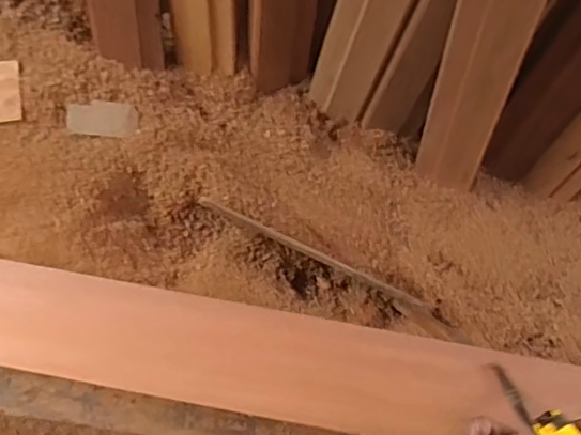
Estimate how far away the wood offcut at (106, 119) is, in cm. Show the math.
Edges: (65, 117), (138, 123)
Physical size ≈ 11.4 cm
Apparent size = √((138 - 65)² + (123 - 117)²) = 73 px
Focal length ≈ 600 px
Distance = focal length · physical size / apparent size = 600 · 11.4 / 73 = 93.7 cm
